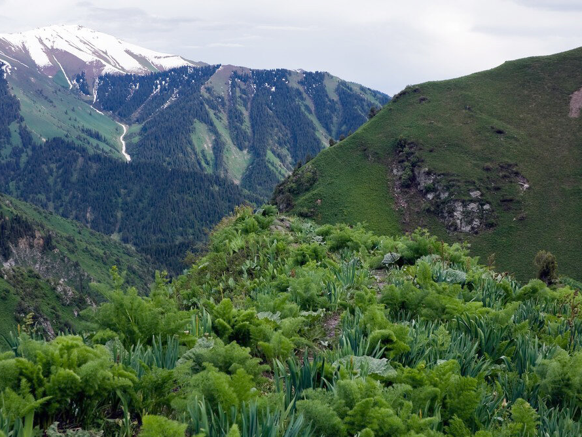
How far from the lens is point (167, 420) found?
9.73ft

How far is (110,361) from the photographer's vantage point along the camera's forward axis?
4040mm

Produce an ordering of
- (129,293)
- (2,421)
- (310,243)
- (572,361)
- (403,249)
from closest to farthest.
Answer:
(2,421) < (572,361) < (129,293) < (403,249) < (310,243)

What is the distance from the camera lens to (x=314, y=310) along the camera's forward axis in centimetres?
722

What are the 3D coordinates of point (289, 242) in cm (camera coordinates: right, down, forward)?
(-4, 75, 1288)

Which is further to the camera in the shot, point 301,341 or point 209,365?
point 301,341

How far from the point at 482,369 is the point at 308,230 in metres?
10.7

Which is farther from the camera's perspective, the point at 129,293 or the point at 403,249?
the point at 403,249

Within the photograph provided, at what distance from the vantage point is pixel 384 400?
3.61m

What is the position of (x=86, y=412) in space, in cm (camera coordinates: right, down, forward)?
(-182, 173, 372)

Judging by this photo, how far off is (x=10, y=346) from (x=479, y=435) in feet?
16.1

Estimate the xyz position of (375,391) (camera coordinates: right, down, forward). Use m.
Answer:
(0.76, 1.56, 3.81)

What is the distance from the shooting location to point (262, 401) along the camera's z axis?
3.50m

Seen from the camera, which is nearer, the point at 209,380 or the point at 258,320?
the point at 209,380

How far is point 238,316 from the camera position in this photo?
19.1ft

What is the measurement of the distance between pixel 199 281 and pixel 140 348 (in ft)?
22.7

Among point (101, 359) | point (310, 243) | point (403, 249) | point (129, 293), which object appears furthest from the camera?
point (310, 243)

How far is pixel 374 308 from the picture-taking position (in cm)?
588

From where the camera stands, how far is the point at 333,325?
268 inches

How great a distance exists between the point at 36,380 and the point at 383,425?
9.64 feet

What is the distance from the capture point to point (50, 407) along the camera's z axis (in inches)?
136

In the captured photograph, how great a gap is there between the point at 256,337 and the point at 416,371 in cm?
206

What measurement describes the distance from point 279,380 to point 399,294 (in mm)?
3268
